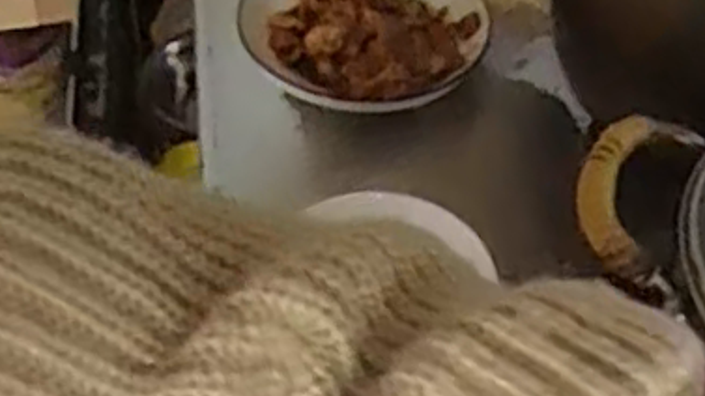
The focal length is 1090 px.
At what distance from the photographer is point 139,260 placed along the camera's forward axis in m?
0.192

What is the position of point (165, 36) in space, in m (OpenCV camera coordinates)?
(-0.217, -0.189, 1.289)

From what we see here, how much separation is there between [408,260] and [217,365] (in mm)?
46

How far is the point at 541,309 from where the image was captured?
188 millimetres

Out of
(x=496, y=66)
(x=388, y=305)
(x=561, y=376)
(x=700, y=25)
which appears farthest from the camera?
(x=496, y=66)

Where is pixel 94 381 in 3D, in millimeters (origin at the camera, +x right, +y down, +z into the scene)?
(-42, 30, 181)

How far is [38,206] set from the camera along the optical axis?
0.629 ft

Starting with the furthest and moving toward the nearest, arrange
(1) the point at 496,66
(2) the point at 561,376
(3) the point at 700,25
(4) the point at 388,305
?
(1) the point at 496,66 → (3) the point at 700,25 → (4) the point at 388,305 → (2) the point at 561,376

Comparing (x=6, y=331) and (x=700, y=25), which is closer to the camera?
(x=6, y=331)

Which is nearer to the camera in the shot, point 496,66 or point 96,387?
point 96,387

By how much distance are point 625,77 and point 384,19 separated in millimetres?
174

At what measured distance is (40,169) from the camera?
0.200 meters

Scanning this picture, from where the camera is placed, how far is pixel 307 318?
18.4 centimetres

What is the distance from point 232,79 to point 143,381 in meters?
0.692

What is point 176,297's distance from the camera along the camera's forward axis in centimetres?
19.3

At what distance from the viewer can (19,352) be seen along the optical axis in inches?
6.98

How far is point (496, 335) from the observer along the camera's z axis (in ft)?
0.603

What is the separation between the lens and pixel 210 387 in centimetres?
17.9

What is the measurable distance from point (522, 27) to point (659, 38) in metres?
0.109

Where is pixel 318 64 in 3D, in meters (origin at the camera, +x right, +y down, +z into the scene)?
(-0.022, -0.090, 0.733)

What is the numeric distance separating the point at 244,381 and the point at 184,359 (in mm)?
10

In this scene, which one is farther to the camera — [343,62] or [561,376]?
[343,62]
